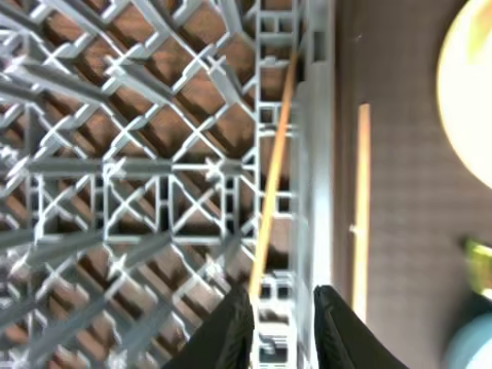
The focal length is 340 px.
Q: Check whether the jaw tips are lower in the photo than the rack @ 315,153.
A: Yes.
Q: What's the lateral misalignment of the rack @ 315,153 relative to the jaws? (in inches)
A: Right by 0.8 in.
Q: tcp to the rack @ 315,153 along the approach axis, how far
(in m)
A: 0.086 m.
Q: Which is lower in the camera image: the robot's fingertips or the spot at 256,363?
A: The spot at 256,363.
